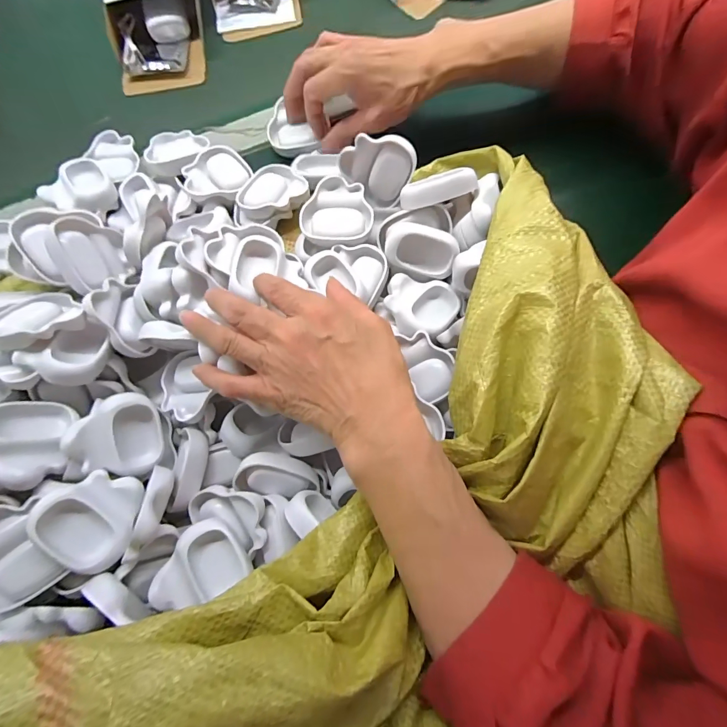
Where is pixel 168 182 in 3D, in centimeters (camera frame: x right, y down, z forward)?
(-19.6, -18.1, 39.0)

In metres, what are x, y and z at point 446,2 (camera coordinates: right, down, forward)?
(0.094, -0.406, 0.438)

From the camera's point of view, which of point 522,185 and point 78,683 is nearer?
point 78,683

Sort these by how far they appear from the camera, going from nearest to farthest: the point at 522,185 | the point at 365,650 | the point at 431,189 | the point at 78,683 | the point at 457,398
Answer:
the point at 78,683 → the point at 365,650 → the point at 457,398 → the point at 522,185 → the point at 431,189

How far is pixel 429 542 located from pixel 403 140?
29.9cm

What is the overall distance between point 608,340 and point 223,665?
26.0 cm

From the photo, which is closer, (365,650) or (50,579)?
(365,650)

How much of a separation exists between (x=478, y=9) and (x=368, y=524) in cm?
55.4

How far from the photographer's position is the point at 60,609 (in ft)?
0.82

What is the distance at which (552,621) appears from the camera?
0.20 meters

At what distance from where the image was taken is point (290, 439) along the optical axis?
297mm

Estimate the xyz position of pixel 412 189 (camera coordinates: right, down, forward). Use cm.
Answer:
(3.9, -13.9, 31.1)

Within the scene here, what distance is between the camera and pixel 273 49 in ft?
1.47

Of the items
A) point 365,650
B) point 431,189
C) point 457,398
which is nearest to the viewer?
point 365,650

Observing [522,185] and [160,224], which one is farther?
[160,224]

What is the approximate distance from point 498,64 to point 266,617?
1.458ft

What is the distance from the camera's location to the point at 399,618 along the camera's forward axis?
0.747 feet

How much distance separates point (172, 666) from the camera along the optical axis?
0.537ft

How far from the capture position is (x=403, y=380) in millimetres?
246

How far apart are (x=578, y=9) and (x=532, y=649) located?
0.46 m

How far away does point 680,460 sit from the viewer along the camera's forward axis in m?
0.21

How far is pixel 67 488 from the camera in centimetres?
25.8

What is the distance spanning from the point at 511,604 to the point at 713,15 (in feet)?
1.32
